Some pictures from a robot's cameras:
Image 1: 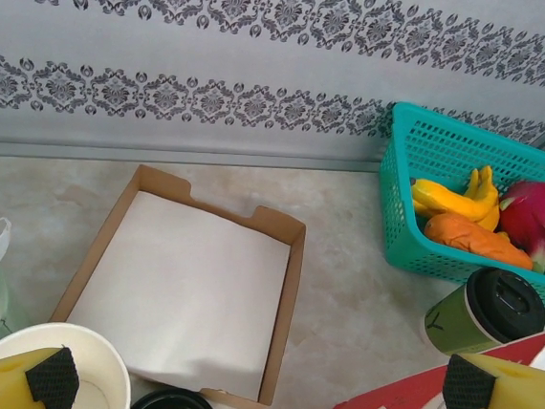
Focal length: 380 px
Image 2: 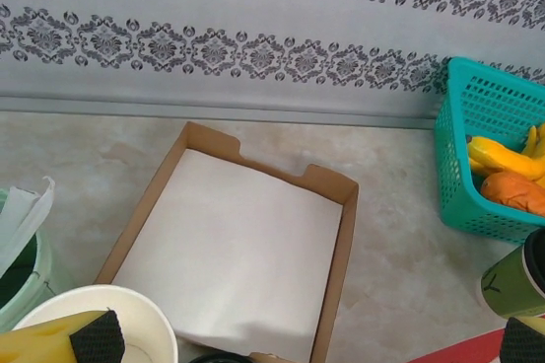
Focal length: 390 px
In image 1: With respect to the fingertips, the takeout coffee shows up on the right side of the frame.
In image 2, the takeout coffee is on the right.
